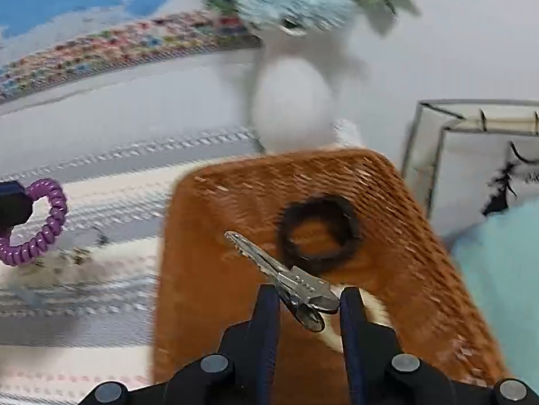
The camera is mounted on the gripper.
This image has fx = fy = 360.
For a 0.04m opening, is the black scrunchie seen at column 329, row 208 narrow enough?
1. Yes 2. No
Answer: 2
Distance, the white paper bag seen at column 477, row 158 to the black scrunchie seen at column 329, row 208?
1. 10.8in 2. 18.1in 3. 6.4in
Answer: 1
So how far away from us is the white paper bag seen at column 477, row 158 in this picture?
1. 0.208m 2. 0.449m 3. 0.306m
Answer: 2
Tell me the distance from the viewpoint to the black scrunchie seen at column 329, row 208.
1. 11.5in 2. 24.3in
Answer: 1
